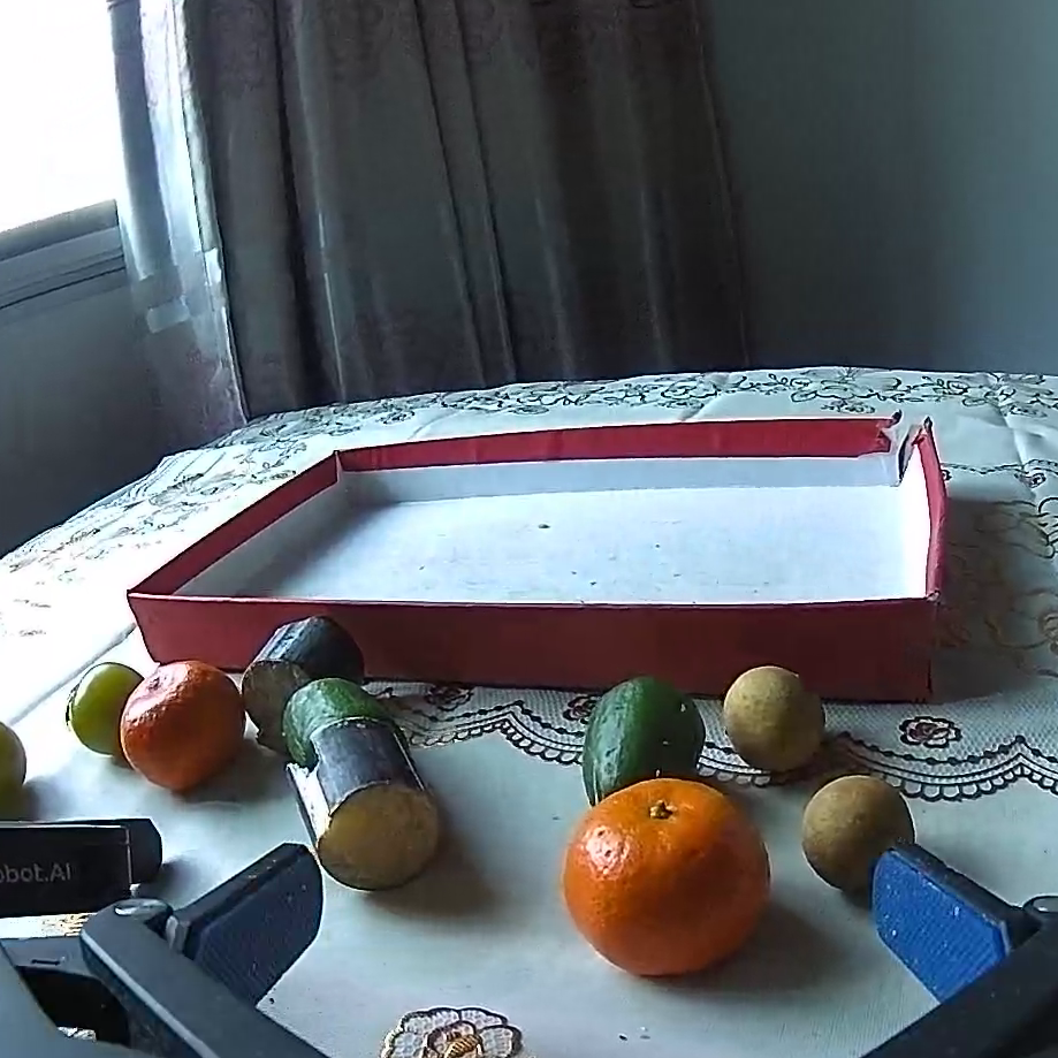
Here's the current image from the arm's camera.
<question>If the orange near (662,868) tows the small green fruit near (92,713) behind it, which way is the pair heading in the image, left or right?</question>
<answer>right</answer>
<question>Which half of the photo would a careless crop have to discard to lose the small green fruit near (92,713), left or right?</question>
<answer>left</answer>
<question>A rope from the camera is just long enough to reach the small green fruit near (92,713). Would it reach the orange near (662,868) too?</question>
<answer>yes</answer>
